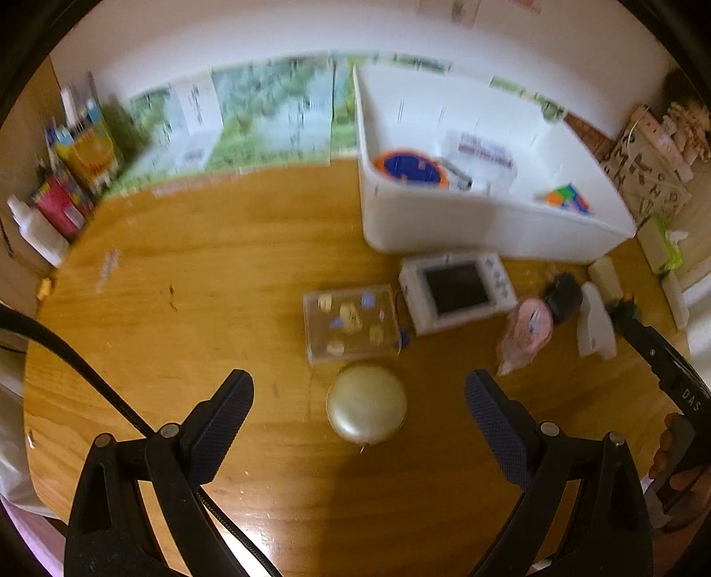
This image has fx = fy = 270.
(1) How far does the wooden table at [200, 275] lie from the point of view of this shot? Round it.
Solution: about 21 cm
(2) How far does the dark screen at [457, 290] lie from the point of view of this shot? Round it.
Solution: about 19 cm
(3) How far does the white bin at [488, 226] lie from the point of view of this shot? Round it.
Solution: about 19 cm
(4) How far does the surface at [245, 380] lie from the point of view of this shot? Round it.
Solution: about 10 cm
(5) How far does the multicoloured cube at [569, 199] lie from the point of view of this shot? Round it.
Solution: about 21 cm
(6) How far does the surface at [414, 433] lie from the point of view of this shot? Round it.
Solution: about 17 cm
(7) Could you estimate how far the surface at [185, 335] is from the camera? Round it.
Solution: about 19 cm
